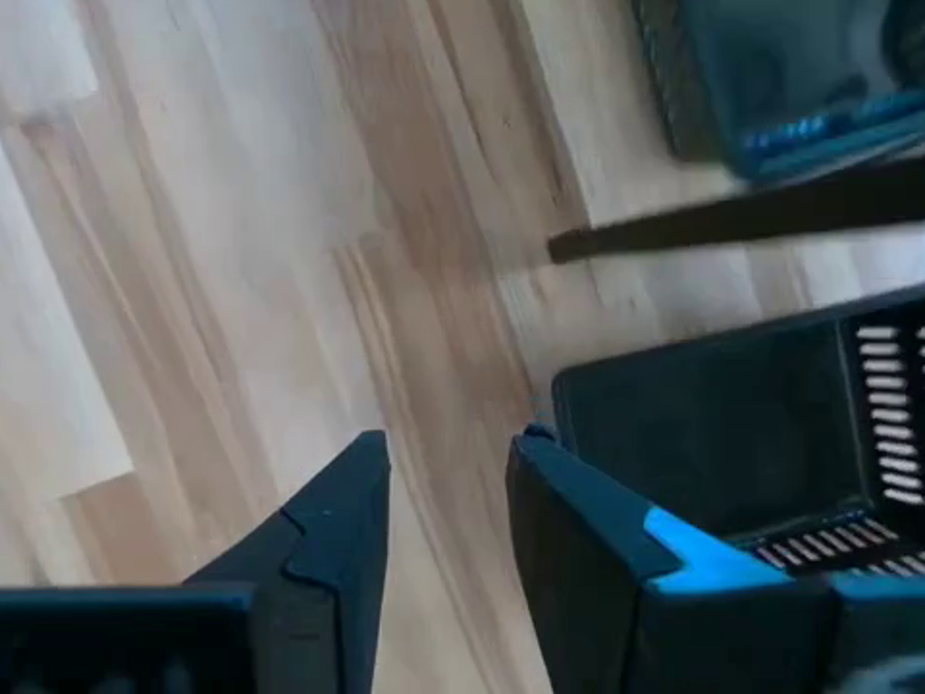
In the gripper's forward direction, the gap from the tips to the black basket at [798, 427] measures 14.3 cm.
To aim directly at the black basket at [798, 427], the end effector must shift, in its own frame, down.
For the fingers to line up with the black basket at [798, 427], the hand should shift 16.5 cm to the right.
